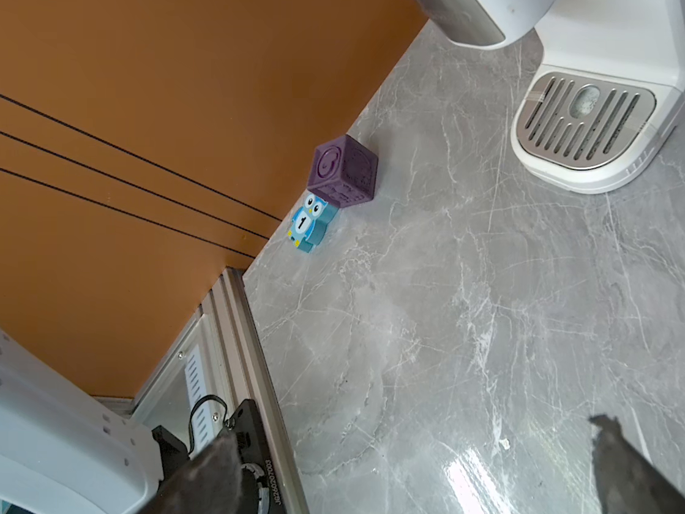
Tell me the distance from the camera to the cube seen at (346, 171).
About 17.9 in.
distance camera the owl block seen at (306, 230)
About 20.7 in.
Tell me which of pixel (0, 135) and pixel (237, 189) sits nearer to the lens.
Pixel (0, 135).
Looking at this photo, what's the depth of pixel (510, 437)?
About 11.5 in.
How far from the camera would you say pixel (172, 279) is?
About 26.2 in.
